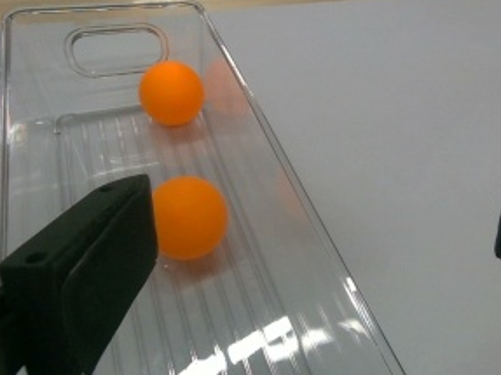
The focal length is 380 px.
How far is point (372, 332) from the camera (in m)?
0.187
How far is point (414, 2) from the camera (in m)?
0.436
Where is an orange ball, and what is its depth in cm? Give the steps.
Pixel: (171, 86)
Edge pixels: (140, 93), (203, 93)
Size in the image = 203 - 140 = 63 px
True size ~ 3.7 cm
Depth = focal length * true size / size in the image = 380 * 3.7 / 63 = 22.3 cm
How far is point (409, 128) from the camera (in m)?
0.294
